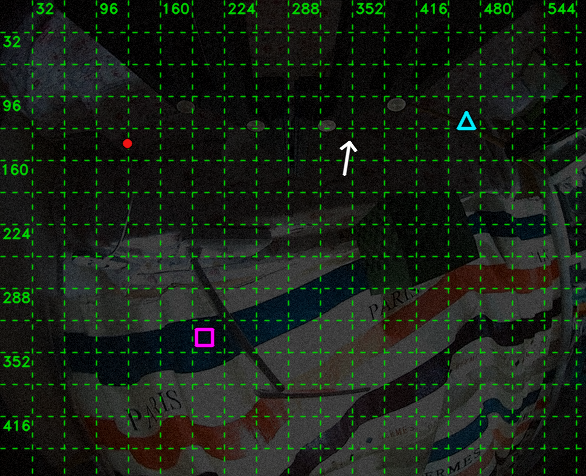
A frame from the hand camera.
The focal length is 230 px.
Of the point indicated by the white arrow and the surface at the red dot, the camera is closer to the surface at the red dot.
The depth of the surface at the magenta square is 233 mm.
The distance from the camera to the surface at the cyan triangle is 392 mm.
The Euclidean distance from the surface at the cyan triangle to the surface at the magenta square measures 699 mm.
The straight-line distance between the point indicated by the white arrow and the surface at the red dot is 354 mm.
